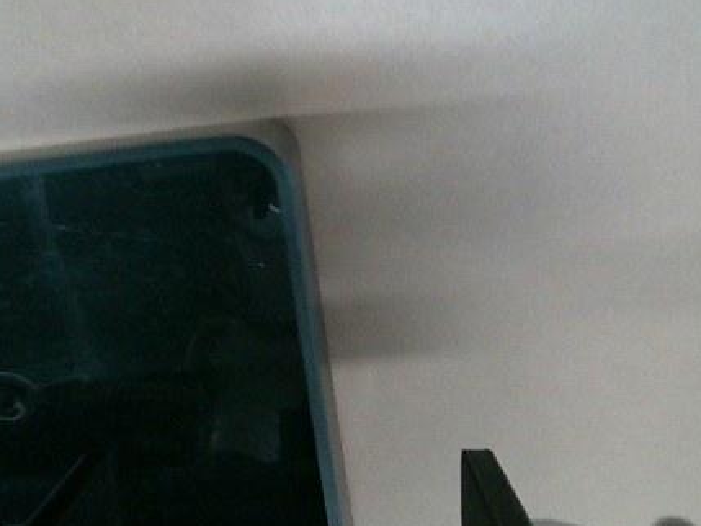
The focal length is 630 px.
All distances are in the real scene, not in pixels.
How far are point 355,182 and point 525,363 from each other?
111mm

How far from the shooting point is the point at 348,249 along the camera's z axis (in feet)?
0.873

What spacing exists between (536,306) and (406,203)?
0.073 metres

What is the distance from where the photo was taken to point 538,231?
0.858ft

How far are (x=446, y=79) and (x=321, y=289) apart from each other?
0.101 metres

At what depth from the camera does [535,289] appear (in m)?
0.271

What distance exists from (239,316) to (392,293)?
6.8cm

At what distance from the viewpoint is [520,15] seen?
0.762ft

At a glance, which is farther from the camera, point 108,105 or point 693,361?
point 693,361

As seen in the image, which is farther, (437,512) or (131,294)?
(437,512)

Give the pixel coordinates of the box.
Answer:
(314, 330)

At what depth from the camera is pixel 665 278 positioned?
268 millimetres

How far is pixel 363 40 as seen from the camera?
23.6 cm

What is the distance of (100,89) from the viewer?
24.4 centimetres

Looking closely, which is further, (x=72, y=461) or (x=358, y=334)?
(x=72, y=461)

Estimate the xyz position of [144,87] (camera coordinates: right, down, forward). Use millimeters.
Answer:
(-81, -69, 243)

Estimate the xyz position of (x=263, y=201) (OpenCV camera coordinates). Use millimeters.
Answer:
(-36, -25, 258)

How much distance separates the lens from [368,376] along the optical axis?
0.287m
